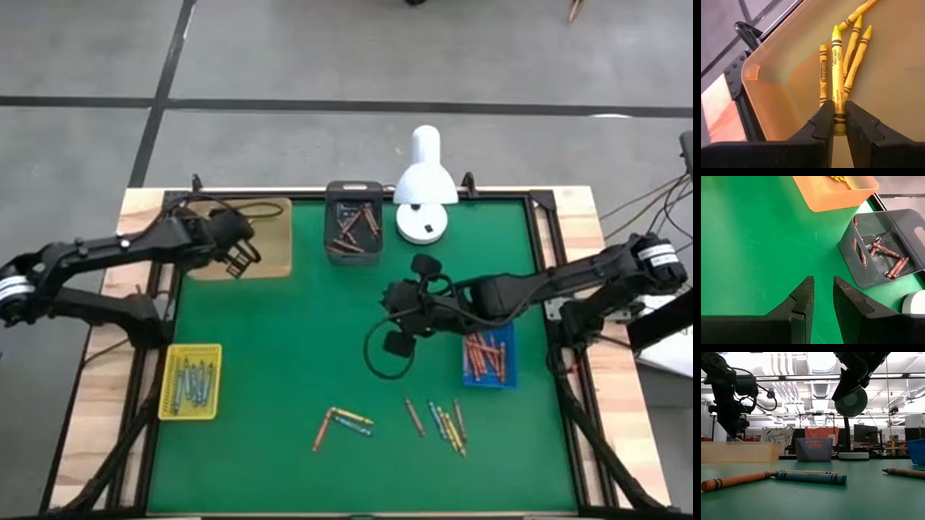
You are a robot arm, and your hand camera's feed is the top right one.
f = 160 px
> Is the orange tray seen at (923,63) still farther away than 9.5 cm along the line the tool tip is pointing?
no
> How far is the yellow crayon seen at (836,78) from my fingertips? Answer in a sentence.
The distance separating the yellow crayon seen at (836,78) from the fingertips is 2.0 cm.
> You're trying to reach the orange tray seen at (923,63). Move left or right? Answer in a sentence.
To reach the orange tray seen at (923,63), the hand has to go right.
